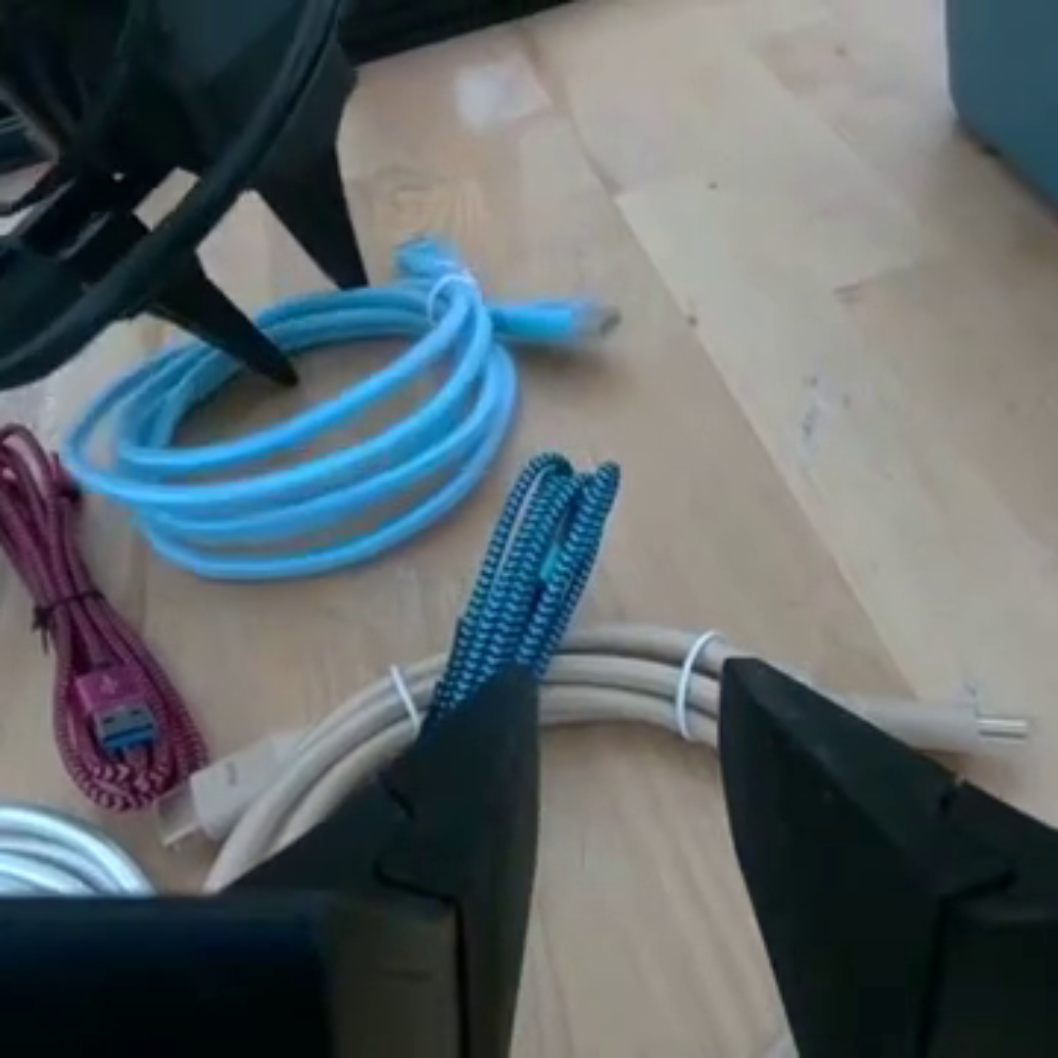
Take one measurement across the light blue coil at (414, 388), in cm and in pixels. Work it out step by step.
Physical size ~ 16.1 cm
Edges: (136, 514), (597, 307)
Size in the image = sqrt((597 - 136)**2 + (514 - 307)**2) = 505 px
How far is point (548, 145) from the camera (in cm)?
42.0
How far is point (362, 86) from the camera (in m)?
0.506
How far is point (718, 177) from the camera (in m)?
0.375
